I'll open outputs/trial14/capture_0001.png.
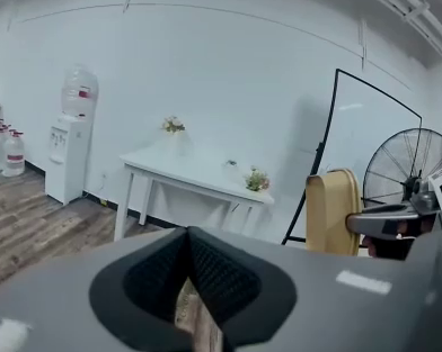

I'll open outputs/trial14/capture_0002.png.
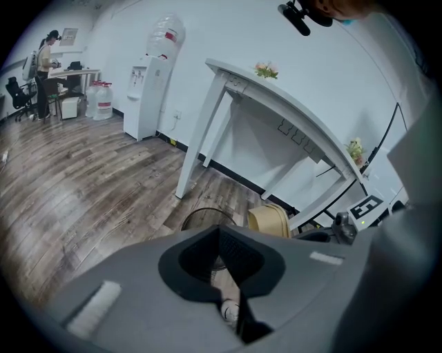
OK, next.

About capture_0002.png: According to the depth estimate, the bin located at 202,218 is 2.1 feet from the camera.
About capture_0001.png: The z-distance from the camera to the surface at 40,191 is 3.9 feet.
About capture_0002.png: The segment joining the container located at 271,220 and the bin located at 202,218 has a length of 1.9 feet.
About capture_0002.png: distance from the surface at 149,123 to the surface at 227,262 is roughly 4.4 feet
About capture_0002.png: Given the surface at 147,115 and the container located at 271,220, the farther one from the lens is the surface at 147,115.
